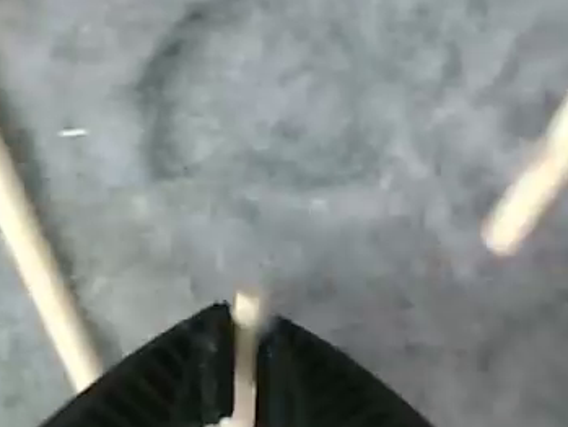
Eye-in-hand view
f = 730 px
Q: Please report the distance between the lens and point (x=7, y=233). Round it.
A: 13 centimetres
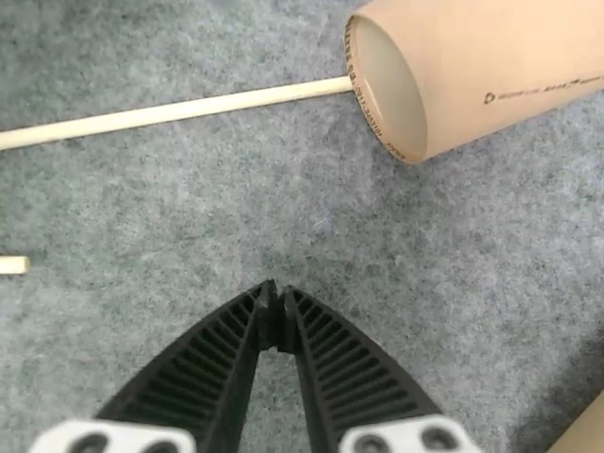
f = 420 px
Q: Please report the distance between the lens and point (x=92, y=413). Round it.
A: 13 centimetres
